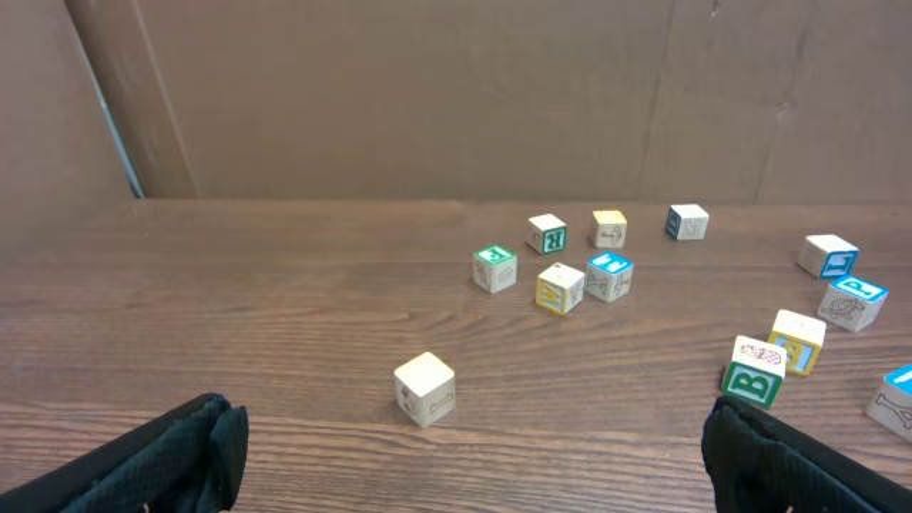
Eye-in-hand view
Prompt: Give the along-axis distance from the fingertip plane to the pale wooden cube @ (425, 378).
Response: 16.2 cm.

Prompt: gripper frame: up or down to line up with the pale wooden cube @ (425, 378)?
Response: Down.

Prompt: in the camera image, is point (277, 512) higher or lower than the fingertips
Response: Lower.

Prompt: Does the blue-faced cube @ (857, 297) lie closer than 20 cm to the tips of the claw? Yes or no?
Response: No.

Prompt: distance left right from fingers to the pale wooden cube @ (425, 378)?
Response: 2.0 cm left.

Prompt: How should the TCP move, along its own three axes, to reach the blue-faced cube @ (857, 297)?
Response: 31.3 cm right, 11.3 cm down and 23.8 cm forward.

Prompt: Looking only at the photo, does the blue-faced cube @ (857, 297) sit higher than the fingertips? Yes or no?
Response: Yes.

